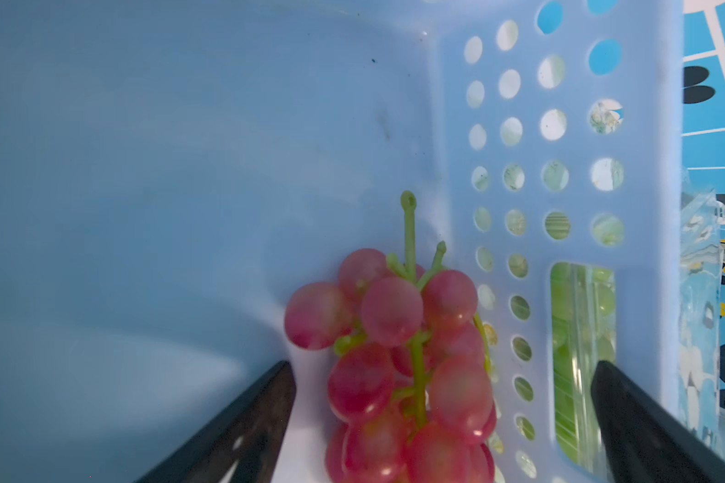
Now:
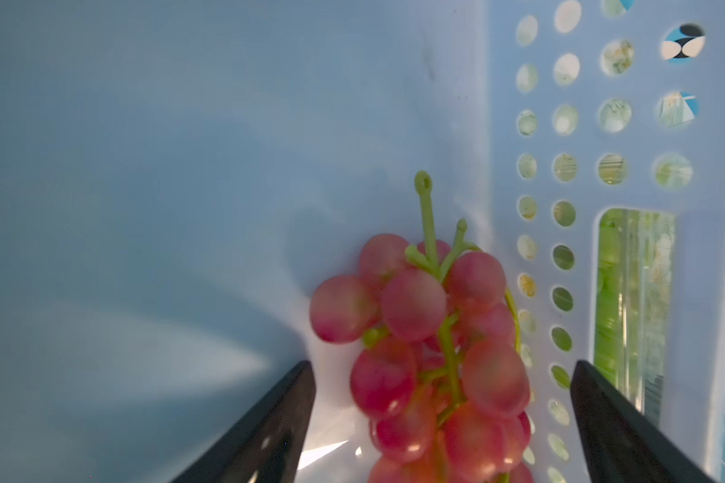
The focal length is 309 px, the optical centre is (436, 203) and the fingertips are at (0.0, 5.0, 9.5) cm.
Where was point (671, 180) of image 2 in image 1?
[608, 238]
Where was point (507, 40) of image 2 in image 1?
[459, 101]
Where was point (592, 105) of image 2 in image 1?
[535, 165]
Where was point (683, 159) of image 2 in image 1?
[616, 220]
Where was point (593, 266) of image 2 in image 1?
[548, 317]
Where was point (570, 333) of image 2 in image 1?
[531, 383]
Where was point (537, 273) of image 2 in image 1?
[497, 322]
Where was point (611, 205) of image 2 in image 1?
[559, 259]
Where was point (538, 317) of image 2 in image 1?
[501, 366]
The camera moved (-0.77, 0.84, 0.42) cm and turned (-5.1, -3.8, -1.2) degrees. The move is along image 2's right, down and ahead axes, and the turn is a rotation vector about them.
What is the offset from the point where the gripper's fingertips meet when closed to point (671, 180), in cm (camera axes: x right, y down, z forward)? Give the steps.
Match in image 1: (608, 238)
Lens distortion: small
With the camera's turn undone = (608, 238) rotated by (5.1, 3.8, 1.2) degrees = (634, 215)
Parallax in x = 634 - 671 = -37 px
Pixels from centre = 634 - 436 = 198 px
Depth = (focal length × move right - pixels from centre × move ahead) / parallax = (309 × (-0.77) - 198 × 0.42) / (-37) = (-237.93 - 83.16) / (-37) = -321.09 / (-37) = 8.7 cm
Right of the camera = (x - centre x) × depth / focal length = (671 - 436) × 8.7 / 309 = 6.6 cm
Down from the camera = (y - centre y) × depth / focal length = (180 - 203) × 8.7 / 309 = -0.6 cm
Offset = (right, down, depth) - fingertips = (6.6, -0.6, 8.7) - (0.0, 5.0, 9.5) = (6.6, -5.6, -0.8) cm
If I closed now, would that point be between the fingertips? no
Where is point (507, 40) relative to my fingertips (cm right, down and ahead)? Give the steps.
Match in image 1: (459, 101)
Lens distortion: small, but non-square pixels can throw off triangulation
Depth by eye ≈ 11.6 cm
Right of the camera ≈ 2.6 cm
Down from the camera ≈ -5.7 cm
Offset = (right, down, depth) - fingertips = (2.6, -5.7, 11.6) - (0.0, 5.0, 9.5) = (2.6, -10.7, 2.1) cm
If I closed now, would that point be between the fingertips? no
